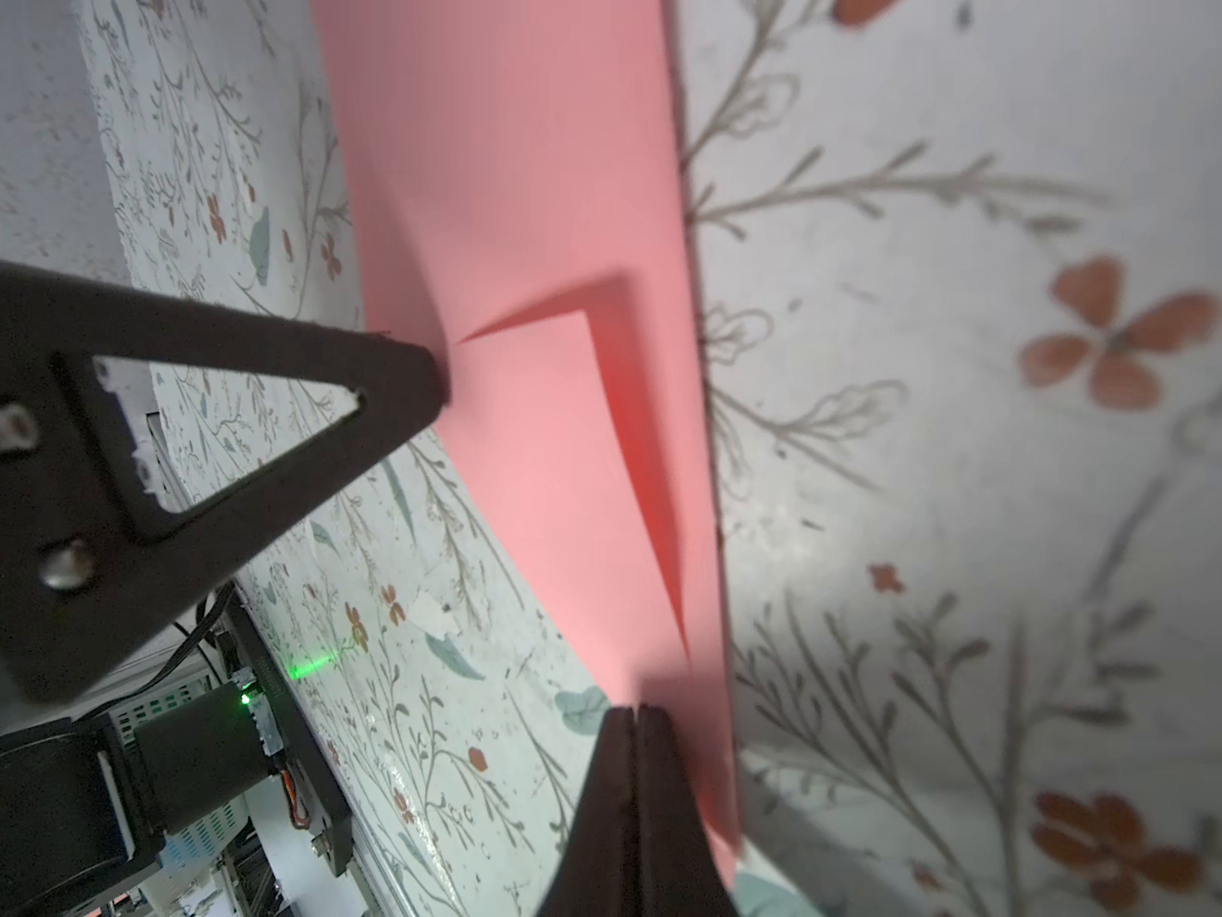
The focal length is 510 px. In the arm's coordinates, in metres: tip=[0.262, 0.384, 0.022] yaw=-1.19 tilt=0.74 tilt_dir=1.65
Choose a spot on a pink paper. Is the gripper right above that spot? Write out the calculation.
Pink paper: at (502, 109)
Going straight down, the gripper lands at: (650, 723)
Gap right in the image ~ -0.027 m
Gap up in the image ~ 0.102 m
Image right, in the arm's axes = (cos(yaw), sin(yaw)) = (cos(-1.19), sin(-1.19)) = (0.372, -0.928)
Image up, in the arm's axes = (-sin(yaw), cos(yaw)) = (0.928, 0.372)
Move = gap right * image right + gap up * image up = -0.027 * (0.372, -0.928) + 0.102 * (0.928, 0.372) = (0.085, 0.063) m
New position = tip + move = (0.262, 0.384) + (0.085, 0.063) = (0.347, 0.447) m
Length of the move = sqrt(0.085**2 + 0.063**2) = 0.106 m
Lined up (within 0.02 m)? 0.106 >= 0.02, so no
